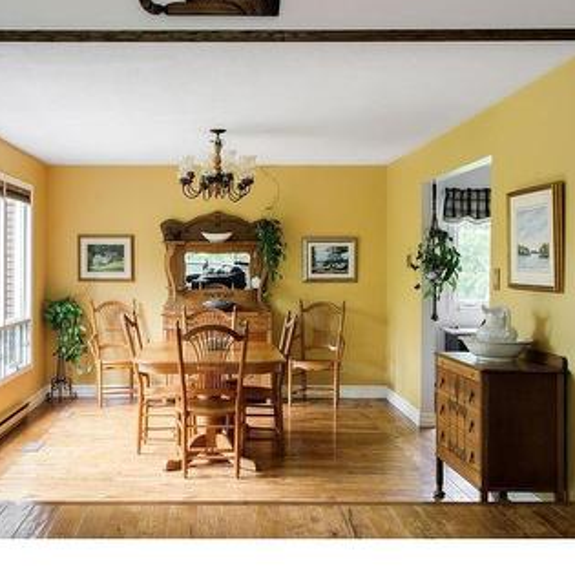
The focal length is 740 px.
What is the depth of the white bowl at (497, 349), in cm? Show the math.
Endpoints: (462, 340), (529, 346)
True size ≈ 34.2 cm
Apparent size = √((529 − 462)² + (346 − 340)²) = 67 px
Distance from the camera = focal length × true size / apparent size = 740 × 34.2 / 67 = 377.7 cm
